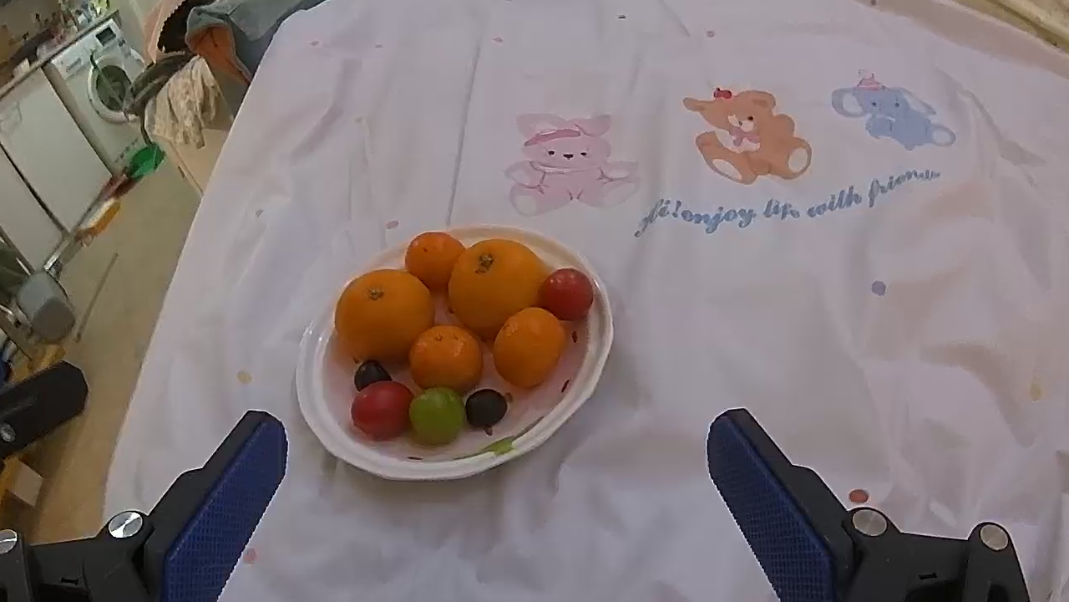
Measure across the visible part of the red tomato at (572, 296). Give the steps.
Real size ≈ 3.1 cm
Endpoints: (545, 279), (590, 308)
Size in the image = √((590 - 545)² + (308 - 279)²) = 54 px
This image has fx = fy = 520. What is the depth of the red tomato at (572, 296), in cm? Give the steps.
Depth = focal length × real size / size in the image = 520 × 3.1 / 54 = 29.9 cm
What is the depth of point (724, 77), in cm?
46.6
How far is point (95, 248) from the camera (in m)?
1.75
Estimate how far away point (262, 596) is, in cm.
21.4
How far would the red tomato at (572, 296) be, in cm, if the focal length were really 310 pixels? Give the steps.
Depth = focal length × real size / size in the image = 310 × 3.1 / 54 = 17.8 cm
